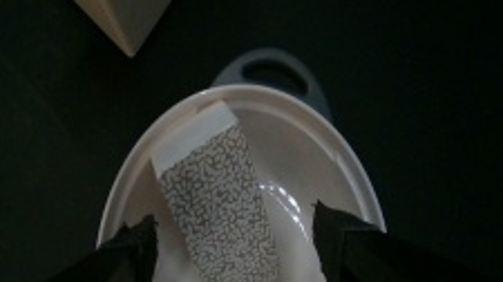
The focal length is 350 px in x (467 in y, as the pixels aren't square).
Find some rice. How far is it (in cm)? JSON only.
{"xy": [222, 224], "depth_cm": 14.8}
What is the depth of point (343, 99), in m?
0.195
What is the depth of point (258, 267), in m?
0.163
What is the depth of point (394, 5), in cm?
20.2
